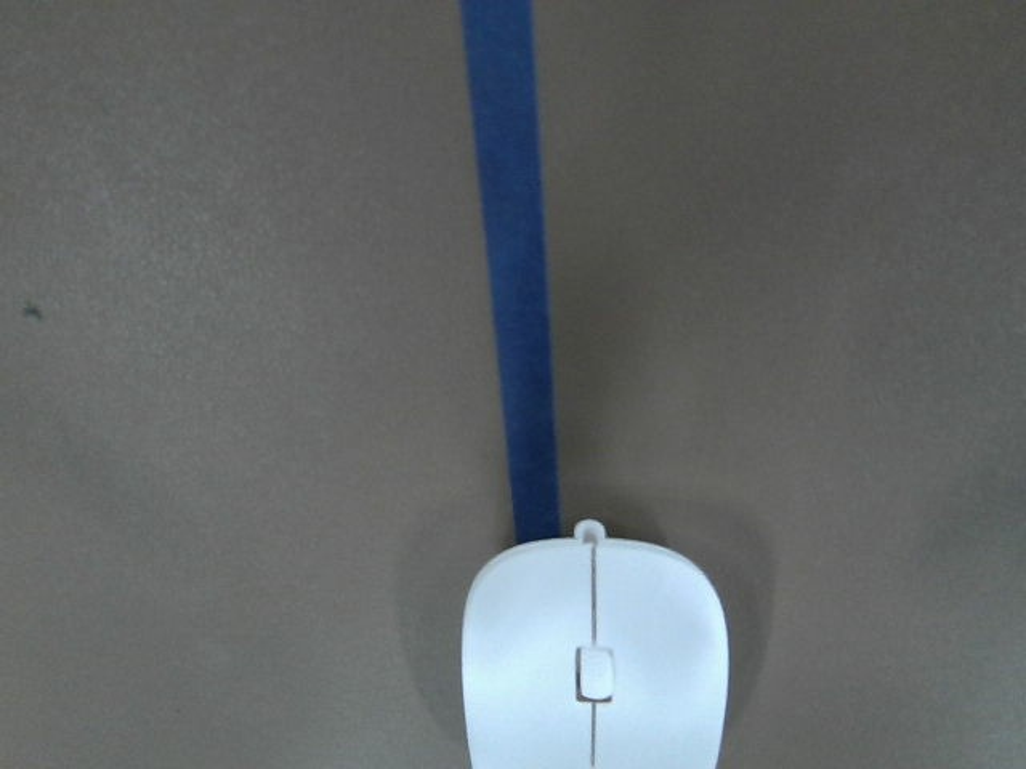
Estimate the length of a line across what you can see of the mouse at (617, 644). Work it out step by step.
Real size ≈ 5.5 cm
Edges: (462, 644), (727, 644)
Size in pixels = 727 − 462 = 265 px
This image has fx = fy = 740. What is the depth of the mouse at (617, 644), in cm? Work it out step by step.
Depth = focal length × real size ÷ size in pixels = 740 × 5.5 ÷ 265 = 15.4 cm
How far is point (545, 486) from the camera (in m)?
0.15
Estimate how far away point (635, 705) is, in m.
0.16
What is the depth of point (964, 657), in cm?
17.8
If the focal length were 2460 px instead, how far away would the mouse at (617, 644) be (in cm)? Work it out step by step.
Depth = focal length × real size ÷ size in pixels = 2460 × 5.5 ÷ 265 = 51.1 cm
